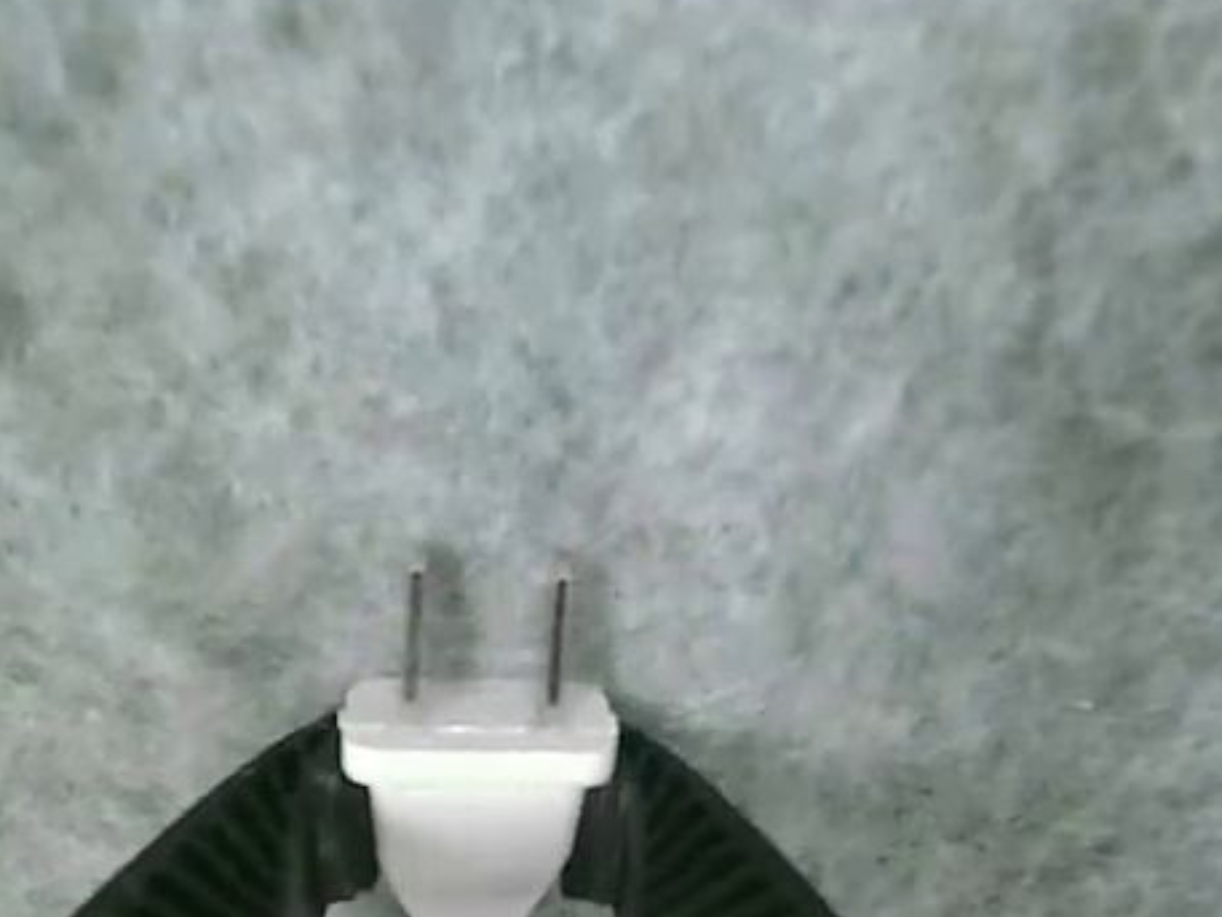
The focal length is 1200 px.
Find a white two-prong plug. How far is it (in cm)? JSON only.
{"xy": [474, 768], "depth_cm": 10.7}
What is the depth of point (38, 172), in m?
0.10
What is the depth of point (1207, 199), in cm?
10.1
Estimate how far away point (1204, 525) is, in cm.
11.3
